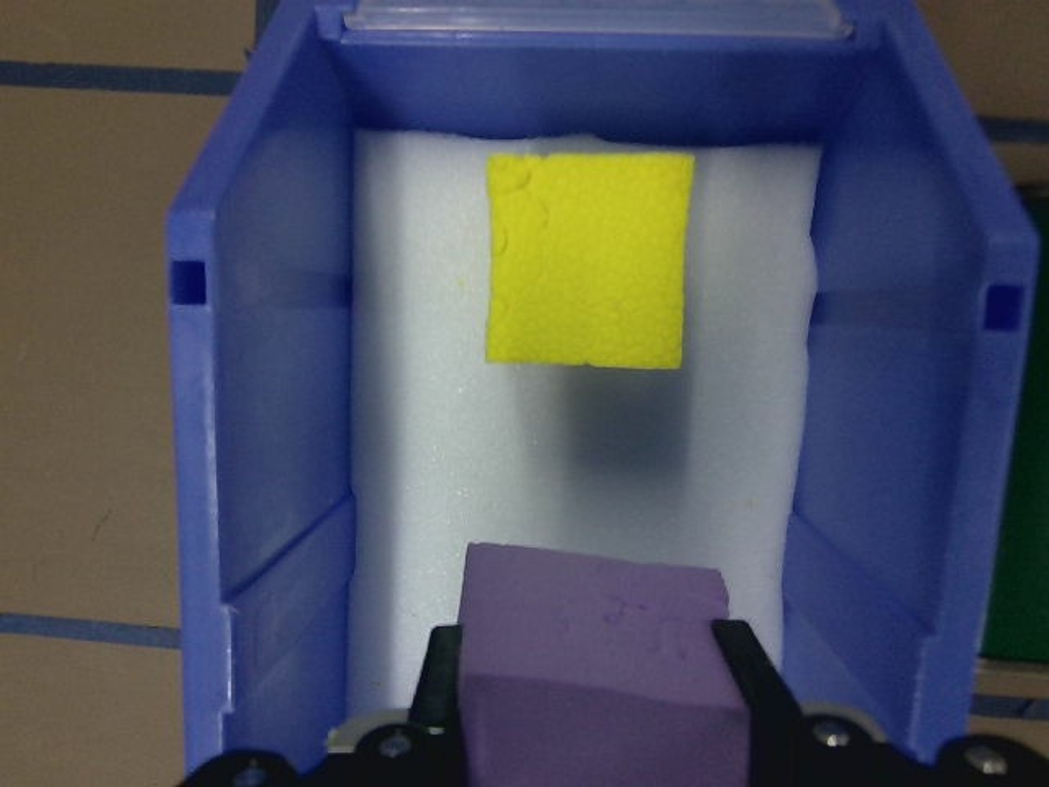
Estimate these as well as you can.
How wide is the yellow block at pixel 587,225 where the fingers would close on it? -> about 5.4cm
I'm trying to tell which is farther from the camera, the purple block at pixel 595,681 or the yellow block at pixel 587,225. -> the yellow block
